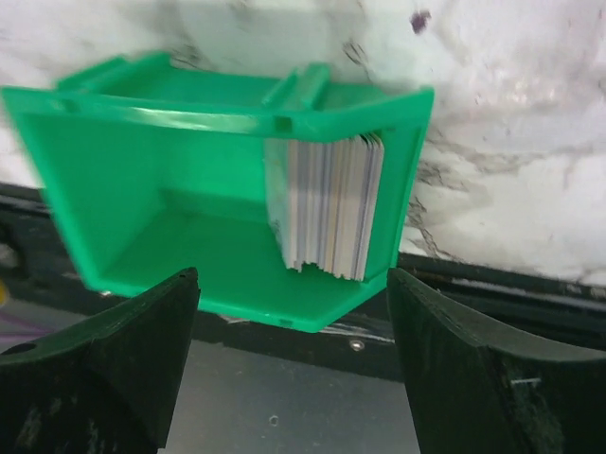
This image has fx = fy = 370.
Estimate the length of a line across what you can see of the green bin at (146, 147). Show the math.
Real size ≈ 18.5 cm
Opposite edges: (23, 140), (404, 215)
Size in pixels = √((404 - 23)² + (215 - 140)²) = 388 px
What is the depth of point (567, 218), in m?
0.22
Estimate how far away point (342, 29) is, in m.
0.18
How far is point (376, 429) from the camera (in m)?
0.41
